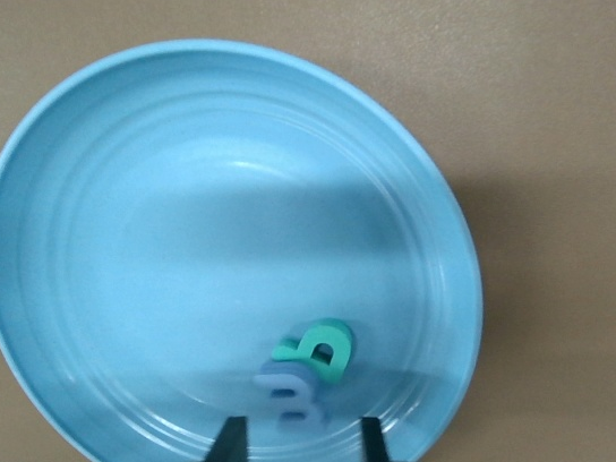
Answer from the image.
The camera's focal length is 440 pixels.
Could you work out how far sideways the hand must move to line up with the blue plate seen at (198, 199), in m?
0.042 left
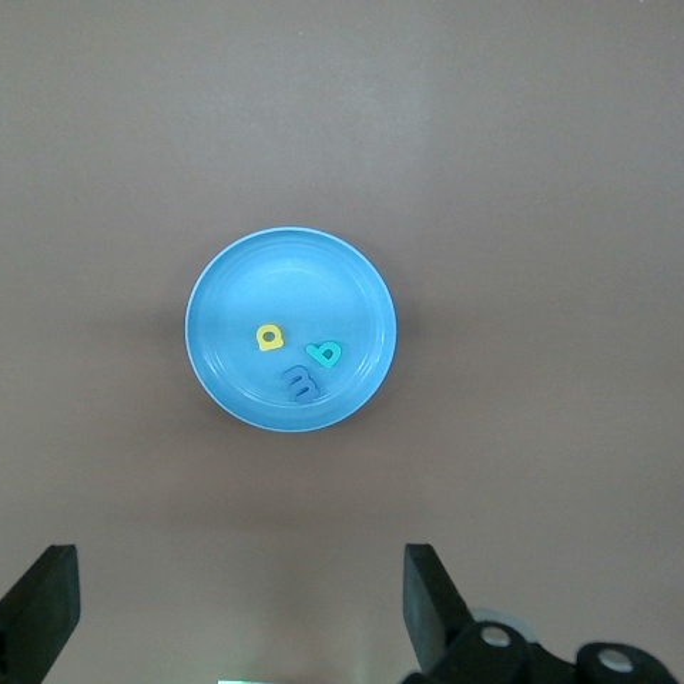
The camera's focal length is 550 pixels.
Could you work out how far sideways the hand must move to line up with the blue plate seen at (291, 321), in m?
0.022 right
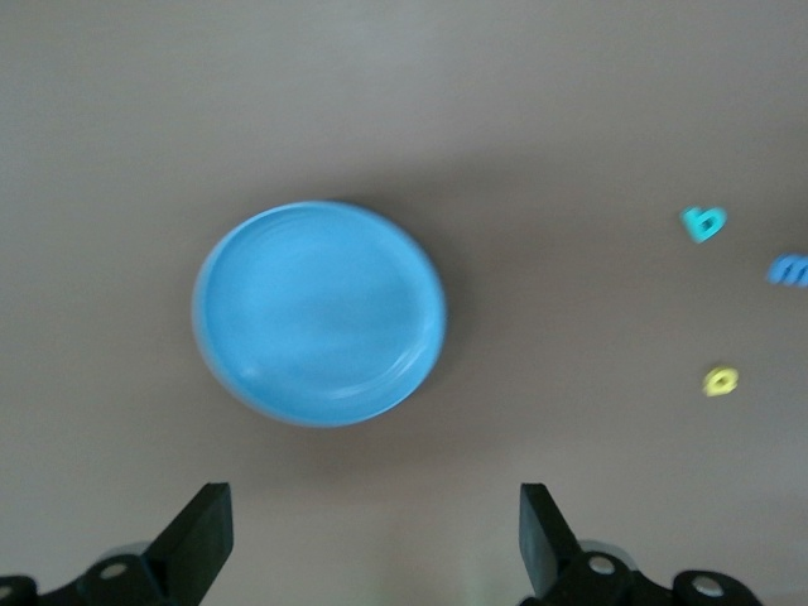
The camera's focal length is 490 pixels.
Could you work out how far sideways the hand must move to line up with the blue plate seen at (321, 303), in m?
0.063 left
